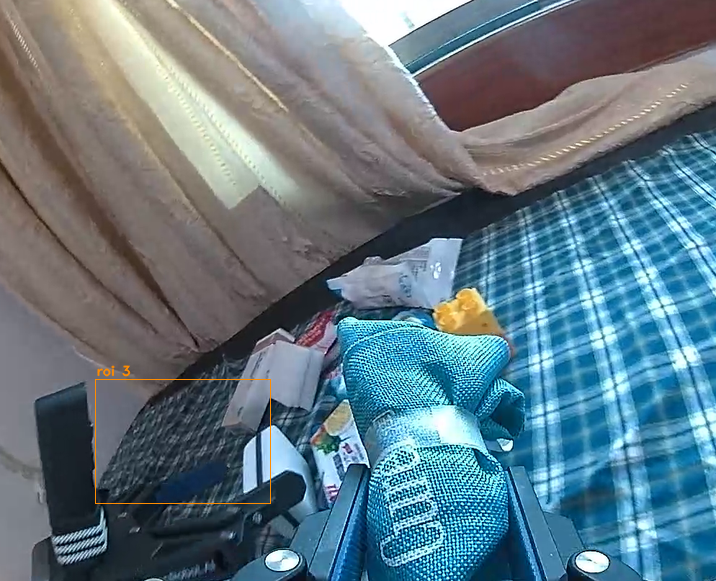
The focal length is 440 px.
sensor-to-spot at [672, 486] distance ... 125 millimeters
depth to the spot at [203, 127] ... 565 millimeters
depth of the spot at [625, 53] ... 405 millimeters
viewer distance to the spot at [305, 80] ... 401 millimeters
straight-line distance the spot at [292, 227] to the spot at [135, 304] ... 313 millimeters
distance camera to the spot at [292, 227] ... 613 millimeters
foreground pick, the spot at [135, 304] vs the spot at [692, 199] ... the spot at [692, 199]
